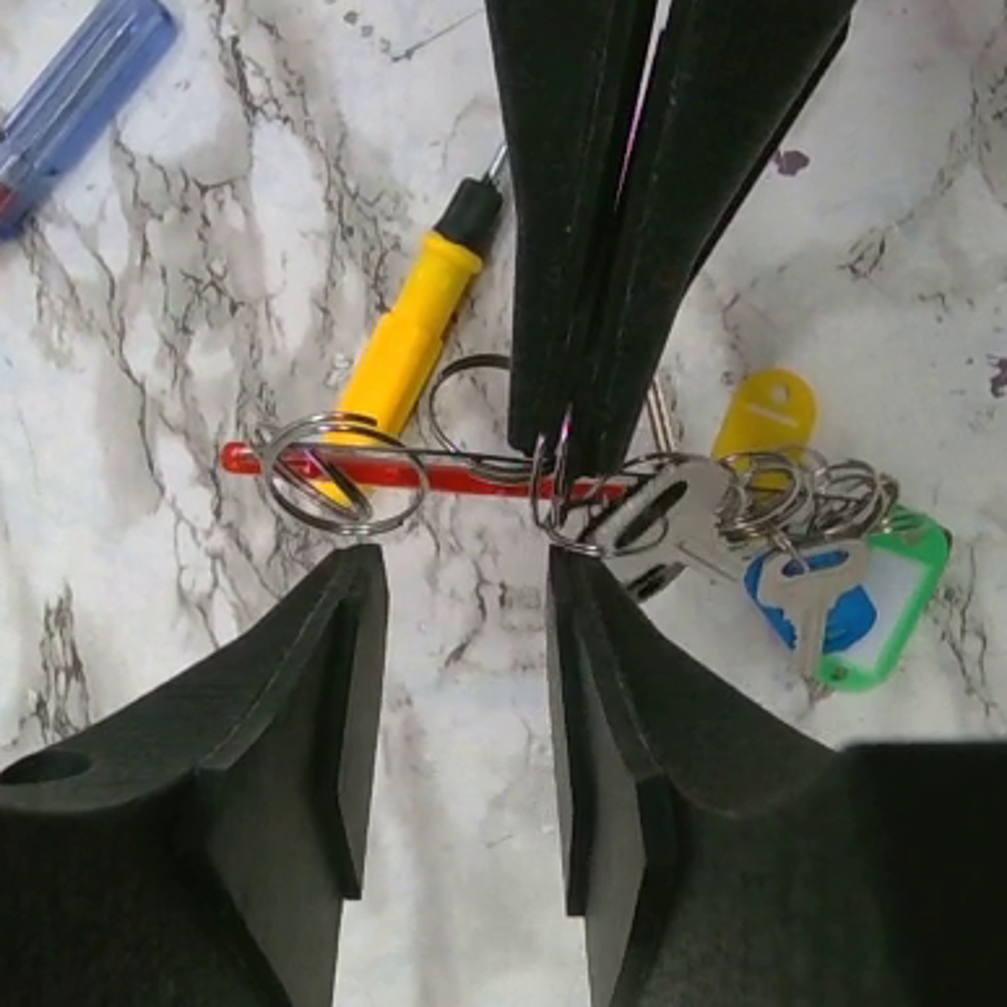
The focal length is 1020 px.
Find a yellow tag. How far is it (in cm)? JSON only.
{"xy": [771, 412], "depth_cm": 26.8}
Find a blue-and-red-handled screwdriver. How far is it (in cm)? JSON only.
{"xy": [128, 29], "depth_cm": 33.0}
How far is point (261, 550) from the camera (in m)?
0.310
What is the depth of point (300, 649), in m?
0.101
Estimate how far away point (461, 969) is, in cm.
27.9
